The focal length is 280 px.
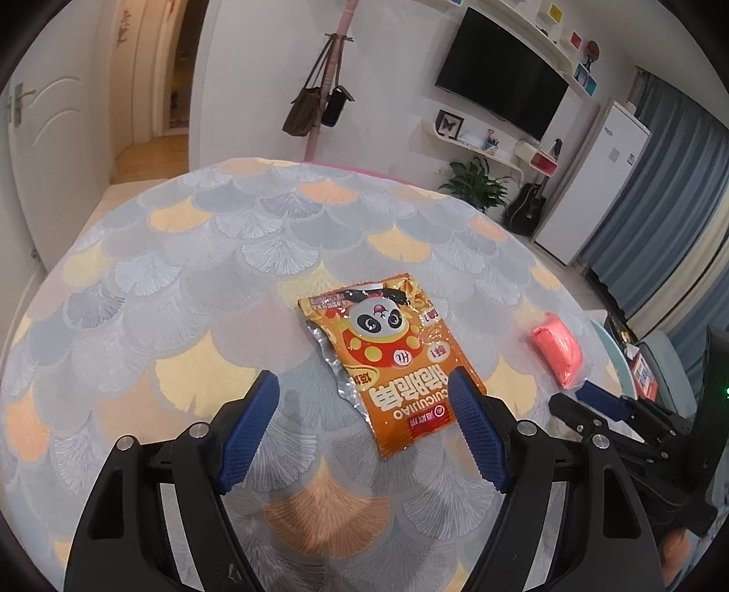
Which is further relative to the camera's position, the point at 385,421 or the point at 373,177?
the point at 373,177

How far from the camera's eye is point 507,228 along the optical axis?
225.8 centimetres

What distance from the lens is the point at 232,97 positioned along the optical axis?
3.519 feet

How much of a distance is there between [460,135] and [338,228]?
6.044 ft

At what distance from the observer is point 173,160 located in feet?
5.30

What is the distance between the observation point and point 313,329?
0.517 ft

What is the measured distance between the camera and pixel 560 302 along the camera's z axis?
0.26 meters

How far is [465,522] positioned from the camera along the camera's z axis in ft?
0.35

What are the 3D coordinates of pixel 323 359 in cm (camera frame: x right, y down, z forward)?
(-2.3, 3.2, 15.3)

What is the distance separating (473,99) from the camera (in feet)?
4.33

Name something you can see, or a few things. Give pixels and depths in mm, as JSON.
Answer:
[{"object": "orange snack wrapper", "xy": [392, 360], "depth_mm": 155}, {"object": "fan-patterned tablecloth", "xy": [182, 283], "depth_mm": 156}]

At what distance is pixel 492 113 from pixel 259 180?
1881 mm

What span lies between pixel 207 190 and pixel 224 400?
20.2cm

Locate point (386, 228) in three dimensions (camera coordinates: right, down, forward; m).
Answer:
(0.020, -0.067, 0.250)

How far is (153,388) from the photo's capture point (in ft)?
0.36

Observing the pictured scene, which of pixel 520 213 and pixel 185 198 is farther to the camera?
pixel 520 213

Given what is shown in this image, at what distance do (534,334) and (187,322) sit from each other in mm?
249

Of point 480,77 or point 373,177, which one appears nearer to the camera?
point 373,177
